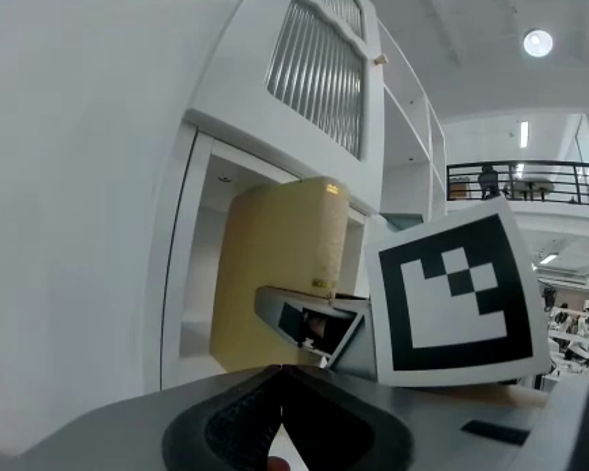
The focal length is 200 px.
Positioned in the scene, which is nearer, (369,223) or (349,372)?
(349,372)

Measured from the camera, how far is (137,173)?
0.412 feet

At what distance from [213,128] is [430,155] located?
748 millimetres

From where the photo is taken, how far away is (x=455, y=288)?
6.3 cm

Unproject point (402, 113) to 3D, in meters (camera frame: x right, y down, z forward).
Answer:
(0.274, -0.317, 0.467)

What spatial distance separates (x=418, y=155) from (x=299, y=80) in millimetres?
571

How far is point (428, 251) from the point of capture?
0.075m

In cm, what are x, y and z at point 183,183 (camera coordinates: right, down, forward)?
(-8.7, -4.3, 15.1)

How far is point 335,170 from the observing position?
9.89 inches

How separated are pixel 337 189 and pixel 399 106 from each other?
1.545 feet

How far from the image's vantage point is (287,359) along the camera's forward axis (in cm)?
14.4

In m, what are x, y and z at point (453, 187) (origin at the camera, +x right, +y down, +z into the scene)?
(3.008, -0.977, 3.400)

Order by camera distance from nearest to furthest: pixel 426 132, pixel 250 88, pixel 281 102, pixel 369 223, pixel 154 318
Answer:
1. pixel 154 318
2. pixel 250 88
3. pixel 281 102
4. pixel 369 223
5. pixel 426 132

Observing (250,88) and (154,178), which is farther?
(250,88)

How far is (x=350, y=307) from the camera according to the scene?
0.095 metres

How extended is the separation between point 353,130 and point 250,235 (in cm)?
21.6

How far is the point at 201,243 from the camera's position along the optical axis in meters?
0.375

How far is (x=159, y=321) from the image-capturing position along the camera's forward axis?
131 mm

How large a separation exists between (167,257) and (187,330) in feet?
0.777

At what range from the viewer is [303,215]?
0.565ft

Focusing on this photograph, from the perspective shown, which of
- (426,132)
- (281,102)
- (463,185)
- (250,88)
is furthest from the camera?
(463,185)

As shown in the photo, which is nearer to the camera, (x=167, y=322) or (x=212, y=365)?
(x=167, y=322)
